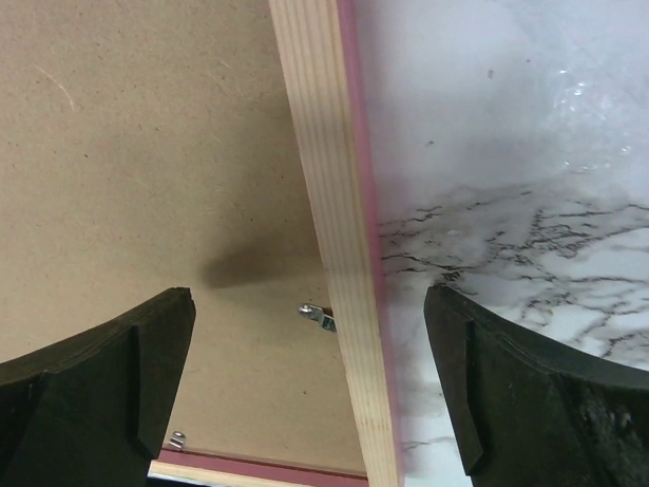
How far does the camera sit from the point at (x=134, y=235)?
It's 16.1 centimeters away.
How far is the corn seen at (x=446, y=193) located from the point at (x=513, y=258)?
No corn in view, so I can't say.
